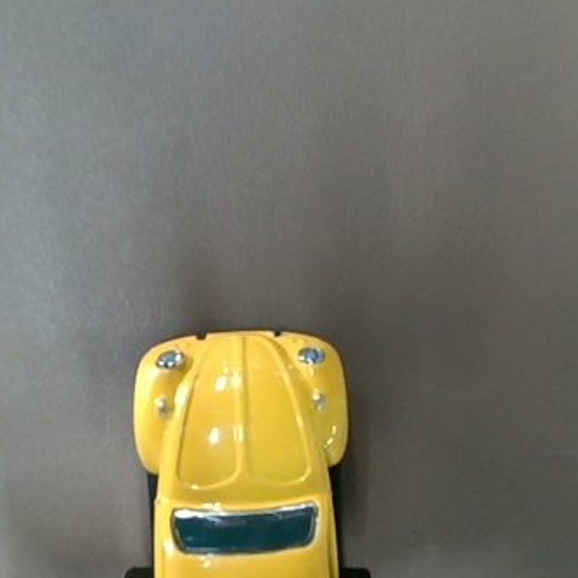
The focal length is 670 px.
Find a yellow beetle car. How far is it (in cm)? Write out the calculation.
Position in the image: (239, 411)
Opposite edges: (154, 544), (336, 544)
Size in the image = 336 - 154 = 182 px
Real size ~ 3.5 cm
Depth = focal length * real size / size in the image = 670 * 3.5 / 182 = 12.9 cm
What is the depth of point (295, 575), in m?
0.13
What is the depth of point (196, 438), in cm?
13.2
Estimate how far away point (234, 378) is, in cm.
13.5
